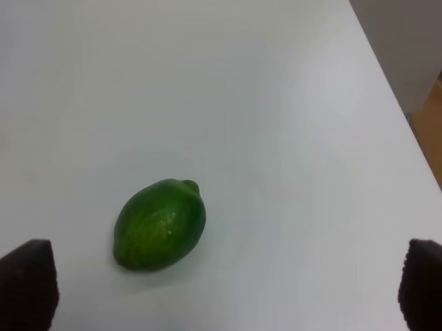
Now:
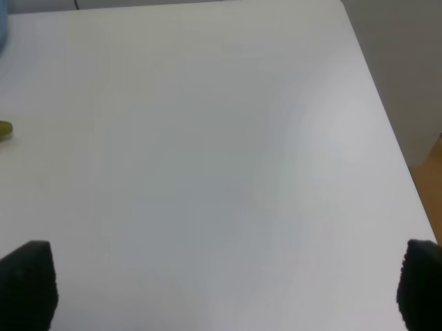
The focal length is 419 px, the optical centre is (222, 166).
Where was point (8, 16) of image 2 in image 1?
out of view
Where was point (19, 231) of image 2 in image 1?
[14, 231]
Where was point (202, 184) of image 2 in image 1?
[195, 160]
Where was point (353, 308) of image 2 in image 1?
[361, 269]
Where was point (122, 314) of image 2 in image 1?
[129, 302]
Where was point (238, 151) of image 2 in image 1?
[228, 121]
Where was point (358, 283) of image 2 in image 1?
[364, 243]
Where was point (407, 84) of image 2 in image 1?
[398, 26]
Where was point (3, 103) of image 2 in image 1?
out of view
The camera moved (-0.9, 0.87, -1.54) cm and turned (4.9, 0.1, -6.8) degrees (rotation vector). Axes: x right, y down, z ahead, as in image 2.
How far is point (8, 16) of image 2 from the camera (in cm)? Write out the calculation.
Match in image 1: out of view, so can't triangulate
Depth ~ 63.9 cm
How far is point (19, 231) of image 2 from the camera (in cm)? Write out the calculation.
Match in image 1: (14, 231)
Lens distortion: small
With the camera's turn undone = (14, 231) rotated by (-4.9, -0.1, 6.8) degrees = (2, 243)
Shift in x = 2 - 19 = -17 px
Pixels from centre = 2 - 222 = -220 px
Depth = (focal length * move right - pixels from centre * move ahead) / shift = (419 * (-0.9) - (-220) * (-1.54)) / (-17) = (-377.1 - 338.8) / (-17) = -715.9 / (-17) = 42.1 cm
